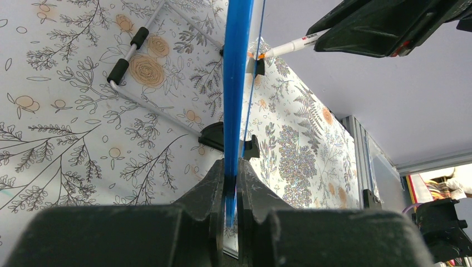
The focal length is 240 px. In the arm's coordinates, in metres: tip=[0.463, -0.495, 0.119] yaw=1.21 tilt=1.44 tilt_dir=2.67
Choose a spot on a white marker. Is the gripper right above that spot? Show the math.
White marker: at (307, 41)
Going straight down, the gripper lands at: (162, 198)
Offset right in the image ≈ 0.055 m
Offset up in the image ≈ 0.128 m
Image right, in the arm's axes = (cos(yaw), sin(yaw)) = (cos(1.21), sin(1.21)) = (0.353, 0.936)
Image up, in the arm's axes = (-sin(yaw), cos(yaw)) = (-0.936, 0.353)
Move = offset right · image right + offset up · image up = 0.055 · (0.353, 0.936) + 0.128 · (-0.936, 0.353) = (-0.100, 0.097) m
Target = tip + move = (0.463, -0.495) + (-0.100, 0.097) = (0.363, -0.398) m
Length of the move = √((-0.100)² + 0.097²) = 0.139 m
Lined up (within 0.02 m)? 0.139 ≥ 0.02, so no
